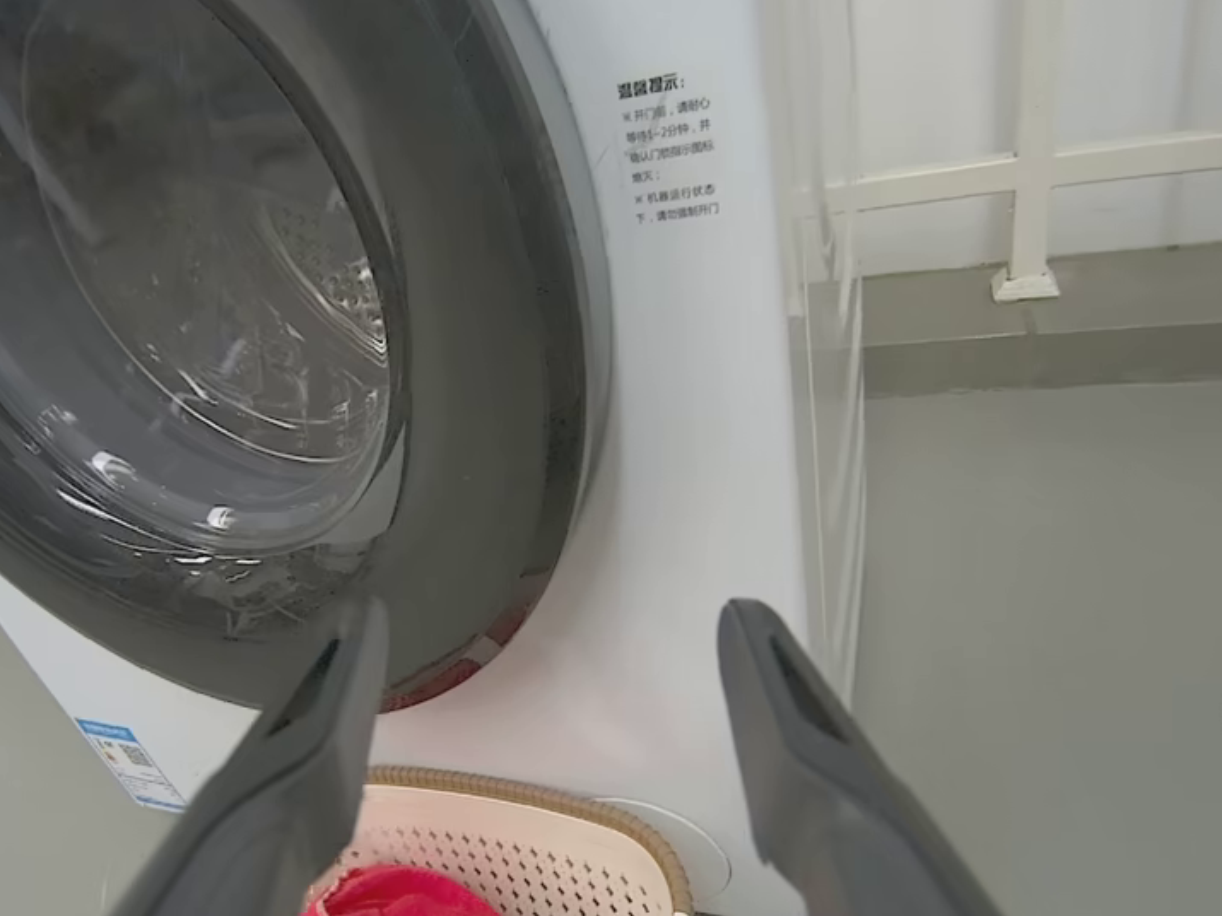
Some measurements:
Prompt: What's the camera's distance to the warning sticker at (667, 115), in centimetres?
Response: 27.9 cm.

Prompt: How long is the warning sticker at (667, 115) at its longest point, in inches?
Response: 1.9 in.

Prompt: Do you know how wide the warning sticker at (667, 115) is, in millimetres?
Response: 31 mm.

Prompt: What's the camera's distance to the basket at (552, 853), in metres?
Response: 0.499 m.

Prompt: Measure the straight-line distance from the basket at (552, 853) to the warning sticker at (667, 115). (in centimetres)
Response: 40.7 cm.

